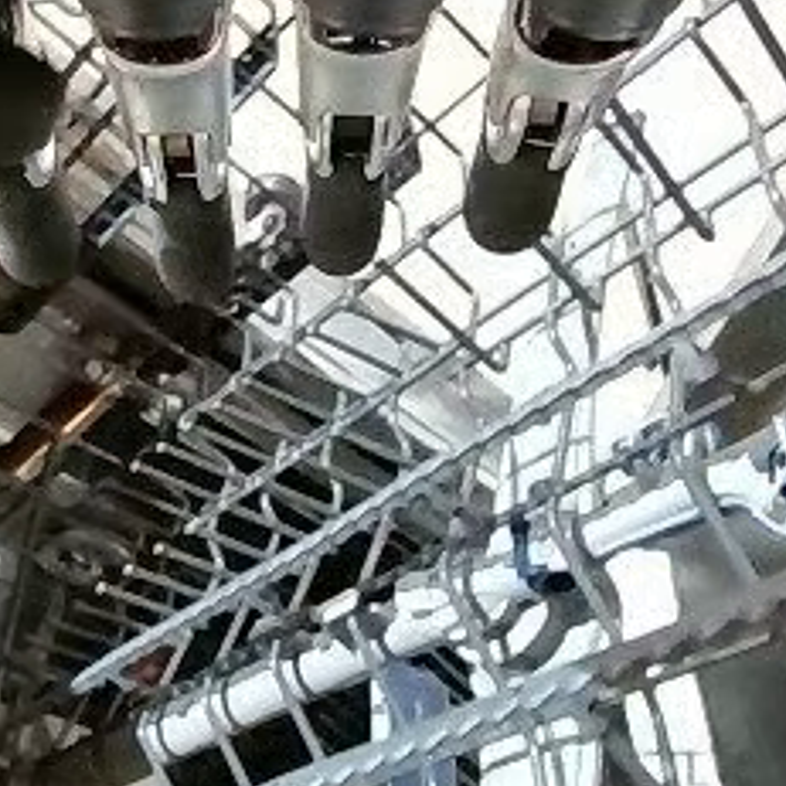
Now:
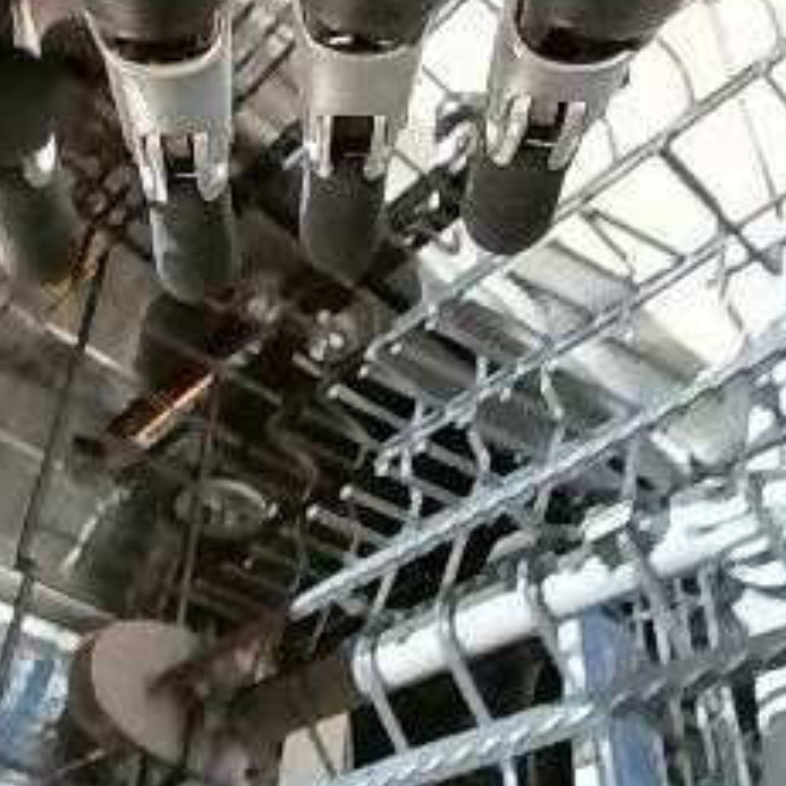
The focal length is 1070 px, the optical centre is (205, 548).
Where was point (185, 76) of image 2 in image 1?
on the gripper
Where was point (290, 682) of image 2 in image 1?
[88, 751]
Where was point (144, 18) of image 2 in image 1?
on the gripper
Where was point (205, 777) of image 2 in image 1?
out of view
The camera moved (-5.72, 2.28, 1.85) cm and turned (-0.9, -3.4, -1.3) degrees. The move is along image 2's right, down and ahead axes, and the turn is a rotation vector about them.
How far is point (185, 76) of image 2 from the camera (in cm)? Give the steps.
Same point in image 1: it moves with the camera, so can't triangulate
Estimated depth ≈ 14.2 cm
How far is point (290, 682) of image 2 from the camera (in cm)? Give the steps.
Same point in image 1: (88, 751)
Lens distortion: small
With the camera's turn undone = (88, 751) rotated by (0.9, 3.4, 1.3) degrees = (148, 731)
Shift in x = 148 − 290 = -142 px
Pixels from centre = 148 − 205 = -57 px
Depth = (focal length × move right − pixels from centre × move ahead) / shift = (1070 × (-5.72) − (-57) × 1.85) / (-142) = (-6120.4 − (-105.45)) / (-142) = -6014.95 / (-142) = 42.4 cm
